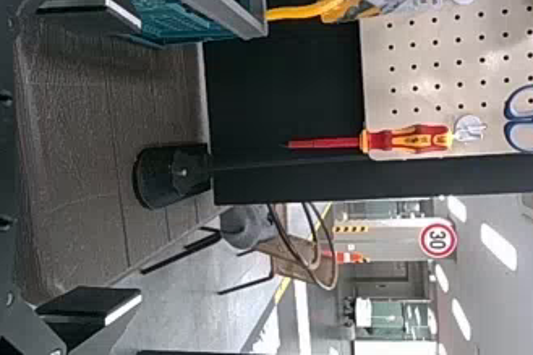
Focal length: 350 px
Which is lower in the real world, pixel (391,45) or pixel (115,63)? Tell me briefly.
It's pixel (115,63).

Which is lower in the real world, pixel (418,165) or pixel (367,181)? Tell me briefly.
Pixel (367,181) is lower.

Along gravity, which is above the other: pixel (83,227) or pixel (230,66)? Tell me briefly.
Pixel (230,66) is higher.

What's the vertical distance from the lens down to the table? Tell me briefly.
It's 28.2cm up.

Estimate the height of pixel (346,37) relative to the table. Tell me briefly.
It's 24.8cm up.

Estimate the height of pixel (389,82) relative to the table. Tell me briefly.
It's 30.3cm up.

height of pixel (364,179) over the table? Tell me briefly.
Its height is 25.7cm.

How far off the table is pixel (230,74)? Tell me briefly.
It's 5.4cm up.

